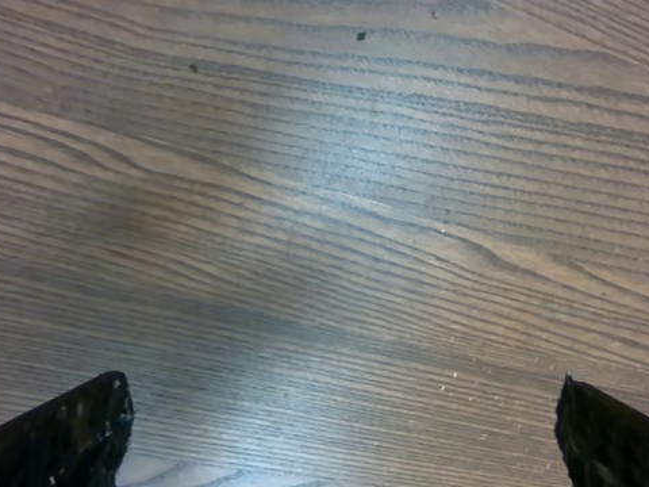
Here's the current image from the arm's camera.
more remote of pixel (363, 60) and pixel (103, 379) = pixel (363, 60)
pixel (414, 42) / pixel (230, 302) distance (cm) = 16.5
lens-to-pixel (414, 42) distance (cm) = 22.5
depth at pixel (230, 302) (cm) = 23.3
distance from camera to pixel (406, 315) (cm) = 24.7
point-to-point distance pixel (363, 60)–pixel (103, 379) (cm) = 19.1
est. distance pixel (387, 403) to pixel (406, 315) (cm) = 5.4
pixel (387, 403) range from camera (cm) = 25.4
